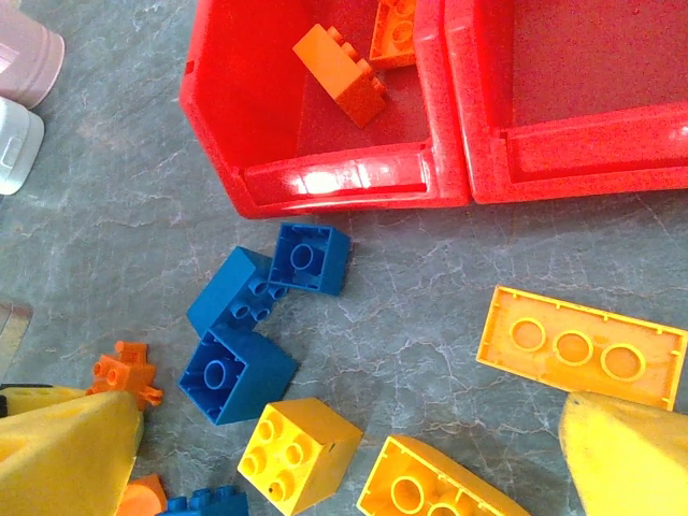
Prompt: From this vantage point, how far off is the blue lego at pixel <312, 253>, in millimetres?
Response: Maybe 205 mm.

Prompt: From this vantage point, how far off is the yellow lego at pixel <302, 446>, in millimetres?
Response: Maybe 164 mm.

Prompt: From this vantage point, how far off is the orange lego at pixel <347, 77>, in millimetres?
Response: Maybe 206 mm.

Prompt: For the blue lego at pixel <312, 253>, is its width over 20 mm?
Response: Yes.

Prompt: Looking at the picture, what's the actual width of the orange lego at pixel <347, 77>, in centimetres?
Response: I'd estimate 2.2 cm.

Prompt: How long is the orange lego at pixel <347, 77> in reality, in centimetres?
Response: Probably 5.6 cm.

